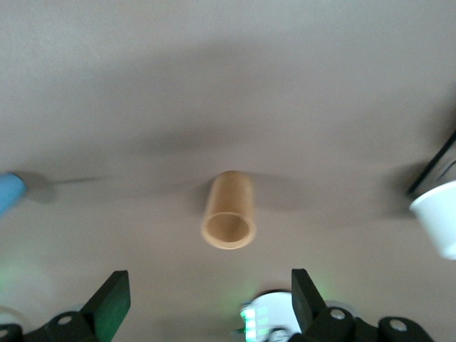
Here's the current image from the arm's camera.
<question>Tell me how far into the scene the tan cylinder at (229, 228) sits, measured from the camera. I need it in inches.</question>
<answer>19.4 in</answer>
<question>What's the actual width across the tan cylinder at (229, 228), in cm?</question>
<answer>7.9 cm</answer>
